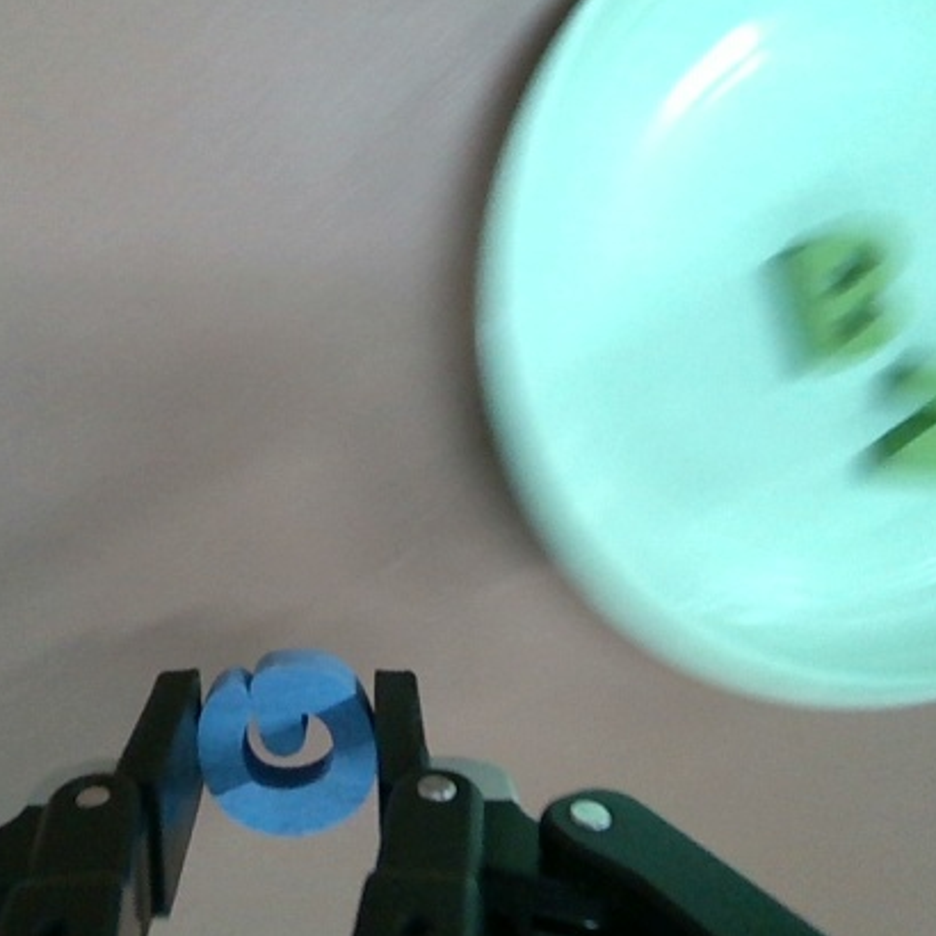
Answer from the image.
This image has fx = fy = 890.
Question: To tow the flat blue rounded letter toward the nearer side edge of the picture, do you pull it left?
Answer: yes

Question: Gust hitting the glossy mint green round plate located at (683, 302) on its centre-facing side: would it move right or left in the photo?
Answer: right

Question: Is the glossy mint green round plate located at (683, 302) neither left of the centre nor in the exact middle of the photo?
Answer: yes

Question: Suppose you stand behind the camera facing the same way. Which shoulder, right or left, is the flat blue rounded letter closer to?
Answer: left

